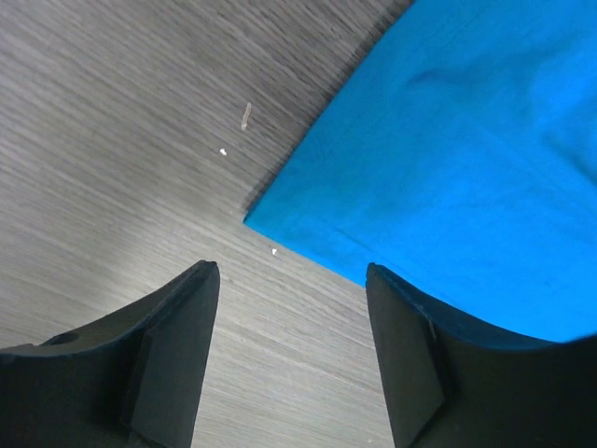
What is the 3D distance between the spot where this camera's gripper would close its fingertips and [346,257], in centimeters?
4.5

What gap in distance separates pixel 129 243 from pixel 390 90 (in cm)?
13.4

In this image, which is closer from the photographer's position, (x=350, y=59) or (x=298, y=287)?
(x=350, y=59)

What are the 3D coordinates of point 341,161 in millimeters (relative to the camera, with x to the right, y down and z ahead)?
(18, -28, 156)

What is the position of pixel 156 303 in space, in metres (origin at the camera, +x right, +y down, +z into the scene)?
(-0.038, 0.021, 0.096)

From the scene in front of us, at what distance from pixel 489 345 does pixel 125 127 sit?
5.55 inches

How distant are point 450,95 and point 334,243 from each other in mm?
82

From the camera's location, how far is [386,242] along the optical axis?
18.2 cm

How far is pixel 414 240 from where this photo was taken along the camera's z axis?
0.601ft

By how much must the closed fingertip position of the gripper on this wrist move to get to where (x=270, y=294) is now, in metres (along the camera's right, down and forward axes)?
(-0.012, 0.018, 0.047)

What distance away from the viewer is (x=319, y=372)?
238 mm

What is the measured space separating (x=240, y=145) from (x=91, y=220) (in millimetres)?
77

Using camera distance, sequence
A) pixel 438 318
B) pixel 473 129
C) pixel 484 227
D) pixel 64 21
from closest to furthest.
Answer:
pixel 438 318
pixel 64 21
pixel 473 129
pixel 484 227

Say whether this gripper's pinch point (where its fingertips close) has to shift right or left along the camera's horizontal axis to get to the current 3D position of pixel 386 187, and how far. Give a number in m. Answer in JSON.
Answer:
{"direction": "right", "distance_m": 0.043}

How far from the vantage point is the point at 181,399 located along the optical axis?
0.10m

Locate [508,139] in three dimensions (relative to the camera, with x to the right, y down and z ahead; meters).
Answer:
(0.090, -0.037, 0.157)

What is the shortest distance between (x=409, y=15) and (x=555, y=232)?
0.14m

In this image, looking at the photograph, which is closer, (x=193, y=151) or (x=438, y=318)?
(x=438, y=318)

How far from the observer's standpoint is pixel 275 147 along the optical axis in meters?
0.15

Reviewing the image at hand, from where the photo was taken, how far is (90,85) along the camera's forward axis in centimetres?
13.2

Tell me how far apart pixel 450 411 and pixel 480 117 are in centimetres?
12.2

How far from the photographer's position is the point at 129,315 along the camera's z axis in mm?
89

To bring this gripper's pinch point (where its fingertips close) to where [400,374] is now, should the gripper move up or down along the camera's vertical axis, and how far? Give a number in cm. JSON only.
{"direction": "down", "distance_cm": 2.4}

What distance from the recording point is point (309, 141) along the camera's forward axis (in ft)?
0.49

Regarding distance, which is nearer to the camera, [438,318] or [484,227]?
[438,318]

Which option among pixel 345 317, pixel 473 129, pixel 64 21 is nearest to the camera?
pixel 64 21

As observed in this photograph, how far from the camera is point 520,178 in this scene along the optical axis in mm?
168
